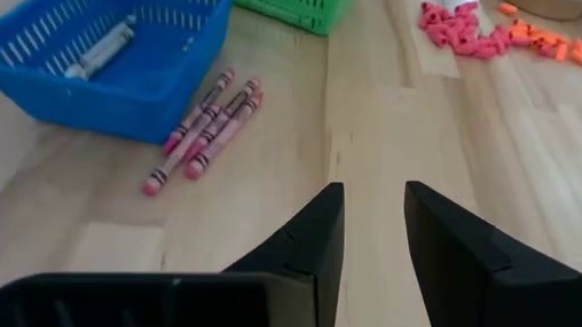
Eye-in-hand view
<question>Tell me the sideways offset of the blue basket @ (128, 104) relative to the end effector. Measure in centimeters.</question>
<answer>13.7 left</answer>
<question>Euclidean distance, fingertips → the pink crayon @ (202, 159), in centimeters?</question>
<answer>16.7</answer>
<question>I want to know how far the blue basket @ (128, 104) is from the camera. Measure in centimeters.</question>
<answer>21.7</answer>
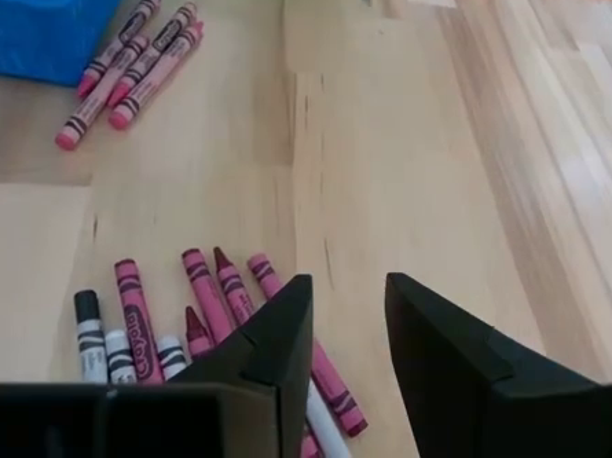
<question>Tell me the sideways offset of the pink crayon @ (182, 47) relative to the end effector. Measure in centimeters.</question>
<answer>8.4 left</answer>
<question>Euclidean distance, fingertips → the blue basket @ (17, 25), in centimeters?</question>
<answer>18.8</answer>
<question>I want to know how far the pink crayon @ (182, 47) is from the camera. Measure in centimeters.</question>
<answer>24.7</answer>
